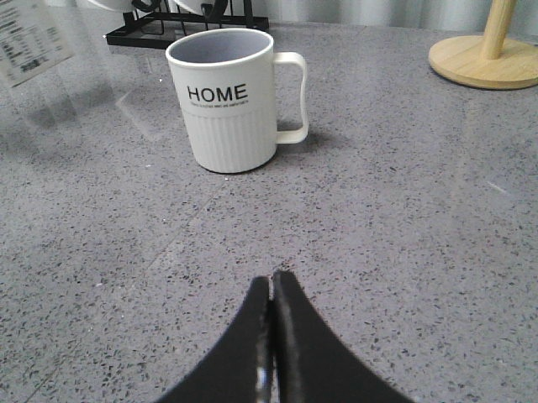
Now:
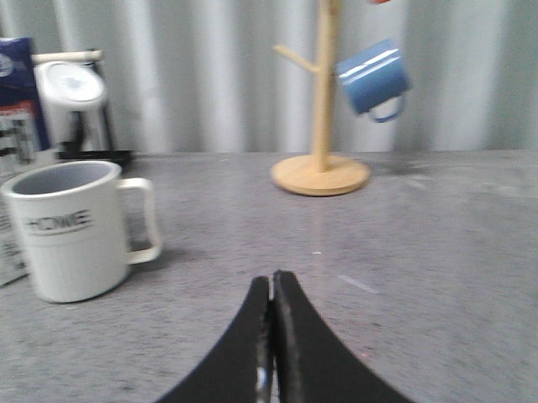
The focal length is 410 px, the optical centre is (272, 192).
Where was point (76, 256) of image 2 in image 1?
[234, 131]
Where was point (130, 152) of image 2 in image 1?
[267, 19]
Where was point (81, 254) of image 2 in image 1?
[239, 130]
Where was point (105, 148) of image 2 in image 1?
[243, 13]
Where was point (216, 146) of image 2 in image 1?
[356, 17]
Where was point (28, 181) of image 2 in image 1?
[187, 47]
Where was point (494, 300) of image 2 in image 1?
out of view
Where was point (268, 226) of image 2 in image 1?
[421, 119]
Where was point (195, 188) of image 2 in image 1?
[336, 66]
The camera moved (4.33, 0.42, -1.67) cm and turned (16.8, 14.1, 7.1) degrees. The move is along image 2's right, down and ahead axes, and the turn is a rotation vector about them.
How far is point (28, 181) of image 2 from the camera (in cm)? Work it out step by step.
Same point in image 1: (187, 47)
Lens distortion: small
With the camera's turn undone = (187, 47) rotated by (-16.8, -14.1, -7.1) degrees = (71, 184)
Shift in x = 71 - 28 = 43 px
Pixels from centre = 71 - 272 = -201 px
Depth = (focal length * move right - pixels from centre * move ahead) / shift = (410 * 4.33 - (-201) * (-1.67)) / 43 = (1775.3 - 335.67) / 43 = 1439.63 / 43 = 33.5 cm
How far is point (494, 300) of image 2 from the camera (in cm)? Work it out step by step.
Same point in image 1: out of view, so can't triangulate
Depth by eye ~ 30.7 cm
